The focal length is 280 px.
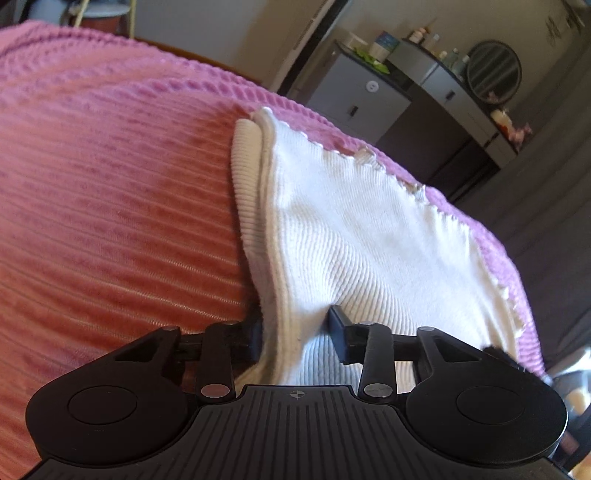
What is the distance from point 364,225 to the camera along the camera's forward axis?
23.1 cm

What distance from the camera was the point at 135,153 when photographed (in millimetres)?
163

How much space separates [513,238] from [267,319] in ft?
4.846

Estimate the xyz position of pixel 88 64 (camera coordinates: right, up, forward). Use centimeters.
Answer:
(-21.6, 18.6, 18.3)

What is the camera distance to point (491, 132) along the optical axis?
3.571 feet

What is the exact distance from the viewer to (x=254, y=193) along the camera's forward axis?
169 mm

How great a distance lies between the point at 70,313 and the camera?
0.306ft

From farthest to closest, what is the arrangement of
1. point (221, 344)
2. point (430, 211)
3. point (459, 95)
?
point (459, 95) → point (430, 211) → point (221, 344)

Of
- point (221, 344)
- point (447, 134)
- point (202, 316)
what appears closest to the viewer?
point (221, 344)

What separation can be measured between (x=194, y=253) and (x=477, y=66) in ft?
5.677

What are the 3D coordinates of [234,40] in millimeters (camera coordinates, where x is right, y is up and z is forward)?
(-326, 1112, 1210)

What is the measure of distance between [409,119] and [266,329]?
1657 mm

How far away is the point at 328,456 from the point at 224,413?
2.5 centimetres

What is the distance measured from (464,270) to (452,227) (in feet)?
0.263

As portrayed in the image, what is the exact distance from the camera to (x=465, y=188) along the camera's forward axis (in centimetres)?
149.1

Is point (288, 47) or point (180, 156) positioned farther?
point (288, 47)

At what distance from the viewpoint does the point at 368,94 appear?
1062 mm

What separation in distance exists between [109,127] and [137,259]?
116 millimetres

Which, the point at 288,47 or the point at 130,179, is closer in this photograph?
the point at 130,179

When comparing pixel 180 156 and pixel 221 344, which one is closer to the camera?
pixel 221 344

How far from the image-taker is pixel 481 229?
0.474m

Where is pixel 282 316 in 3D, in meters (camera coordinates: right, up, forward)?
(-0.005, -0.031, 0.112)

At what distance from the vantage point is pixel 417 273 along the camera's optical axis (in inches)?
9.22
